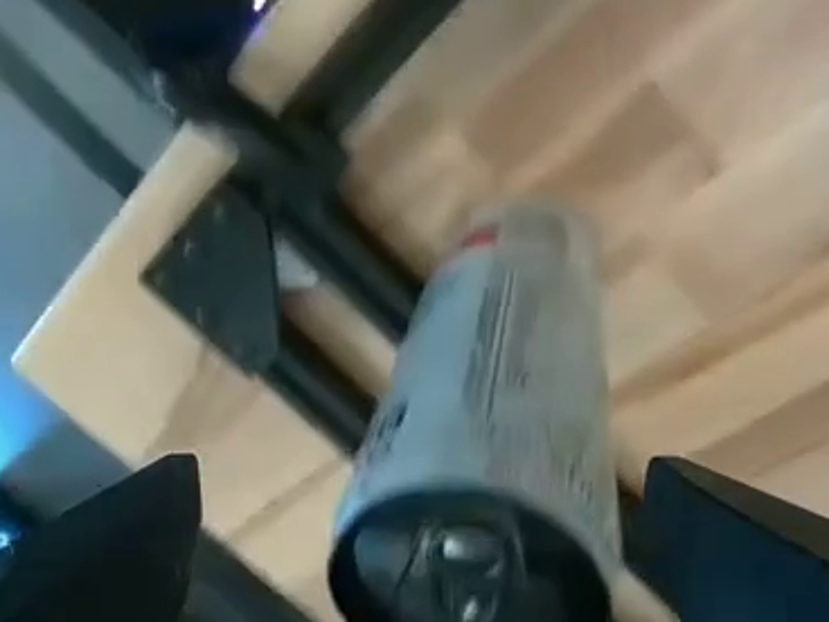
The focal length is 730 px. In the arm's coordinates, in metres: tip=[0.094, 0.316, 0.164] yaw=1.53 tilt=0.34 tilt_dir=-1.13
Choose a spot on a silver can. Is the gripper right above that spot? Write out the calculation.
Silver can: pixel (501, 442)
Going straight down, the gripper lands at: (520, 237)
Gap right in the image ≈ 0.007 m, ignoring height (the point only appears left of the landing spot because of the viewpoint)
Gap up in the image ≈ -0.011 m
Image right, in the arm's axes = (cos(yaw), sin(yaw)) = (cos(1.53), sin(1.53)) = (0.041, 0.999)
Image up, in the arm's axes = (-sin(yaw), cos(yaw)) = (-0.999, 0.041)
Move = gap right · image right + gap up · image up = 0.007 · (0.041, 0.999) + (-0.011) · (-0.999, 0.041) = (0.011, 0.007) m
Target = tip + move = (0.094, 0.316) + (0.011, 0.007) = (0.105, 0.323) m
Distance to move = √(0.011² + 0.007²) = 0.013 m
Lined up (within 0.02 m)? 0.013 < 0.02, so yes
